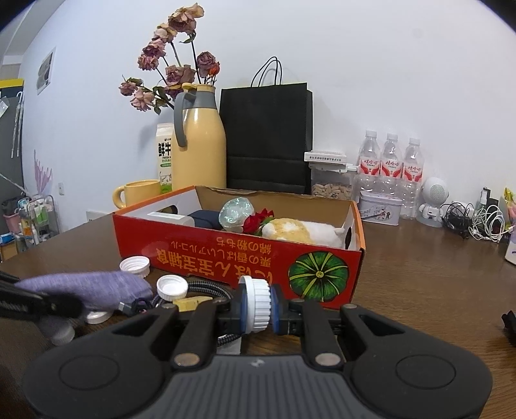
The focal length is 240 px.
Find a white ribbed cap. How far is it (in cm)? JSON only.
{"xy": [258, 291], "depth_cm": 11.3}
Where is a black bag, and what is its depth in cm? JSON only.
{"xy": [267, 121], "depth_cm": 56.9}
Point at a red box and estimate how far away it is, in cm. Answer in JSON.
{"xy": [307, 271], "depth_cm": 22.6}
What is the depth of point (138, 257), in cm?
29.2
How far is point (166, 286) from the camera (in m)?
0.20
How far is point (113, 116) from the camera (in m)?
0.87
